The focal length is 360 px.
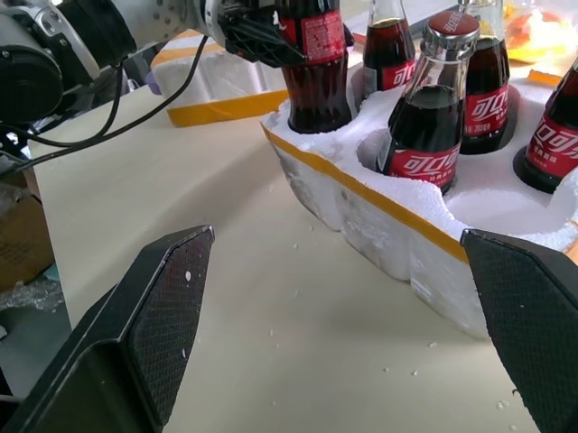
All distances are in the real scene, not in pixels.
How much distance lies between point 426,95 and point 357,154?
7.2 centimetres

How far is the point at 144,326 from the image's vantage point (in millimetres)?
61

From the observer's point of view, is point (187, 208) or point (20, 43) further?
point (187, 208)

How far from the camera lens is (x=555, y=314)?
0.064 m

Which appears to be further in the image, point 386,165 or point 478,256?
point 386,165

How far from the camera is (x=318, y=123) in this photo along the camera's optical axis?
0.302m

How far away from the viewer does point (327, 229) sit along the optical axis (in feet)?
1.114

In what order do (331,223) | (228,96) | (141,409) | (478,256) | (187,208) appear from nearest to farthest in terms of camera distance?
(141,409) < (478,256) < (331,223) < (187,208) < (228,96)

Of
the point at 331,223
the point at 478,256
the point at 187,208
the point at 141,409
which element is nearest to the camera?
the point at 141,409

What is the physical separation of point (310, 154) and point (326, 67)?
6.8 cm

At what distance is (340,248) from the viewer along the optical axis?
319mm

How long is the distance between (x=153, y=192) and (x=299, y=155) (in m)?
0.259

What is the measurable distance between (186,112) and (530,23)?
475mm

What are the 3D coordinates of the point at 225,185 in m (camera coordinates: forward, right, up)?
(0.433, -0.072, 0.037)

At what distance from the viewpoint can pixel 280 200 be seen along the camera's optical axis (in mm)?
386

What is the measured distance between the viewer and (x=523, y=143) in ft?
0.844

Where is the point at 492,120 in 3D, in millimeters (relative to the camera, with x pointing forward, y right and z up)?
(253, 149, 69)

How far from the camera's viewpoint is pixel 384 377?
0.772 feet

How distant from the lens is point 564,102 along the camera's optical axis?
0.663ft

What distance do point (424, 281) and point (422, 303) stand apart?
33mm

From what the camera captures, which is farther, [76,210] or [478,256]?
[76,210]

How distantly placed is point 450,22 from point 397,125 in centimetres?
6.2

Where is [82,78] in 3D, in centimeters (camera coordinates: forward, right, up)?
(28.3, -16.3, 11.0)
